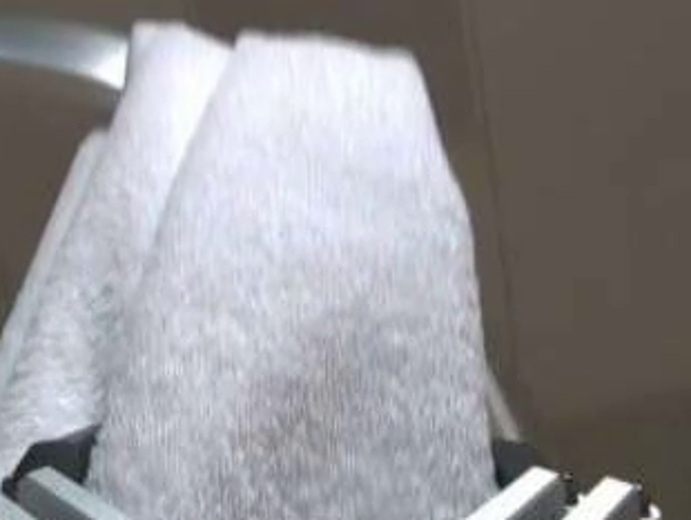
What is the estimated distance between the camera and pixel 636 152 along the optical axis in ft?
2.845

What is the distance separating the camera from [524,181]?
0.874m

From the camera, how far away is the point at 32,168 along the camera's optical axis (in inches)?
31.91

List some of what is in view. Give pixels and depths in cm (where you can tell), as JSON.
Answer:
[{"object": "towel", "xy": [293, 284]}, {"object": "curved rail", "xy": [1, 43], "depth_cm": 44.4}]

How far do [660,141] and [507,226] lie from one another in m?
0.177

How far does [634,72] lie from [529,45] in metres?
0.116

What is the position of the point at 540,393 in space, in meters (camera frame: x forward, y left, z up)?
(0.966, -0.239, -0.124)

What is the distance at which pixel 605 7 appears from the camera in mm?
812

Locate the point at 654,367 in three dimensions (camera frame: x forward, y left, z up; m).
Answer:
(0.960, -0.371, -0.096)

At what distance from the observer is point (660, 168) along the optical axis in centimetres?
87.5

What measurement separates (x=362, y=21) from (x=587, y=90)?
0.835 feet

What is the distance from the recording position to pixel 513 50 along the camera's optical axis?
822 millimetres

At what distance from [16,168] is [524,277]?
61.2 cm

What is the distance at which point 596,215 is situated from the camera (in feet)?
2.920

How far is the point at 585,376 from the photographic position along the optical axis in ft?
3.149
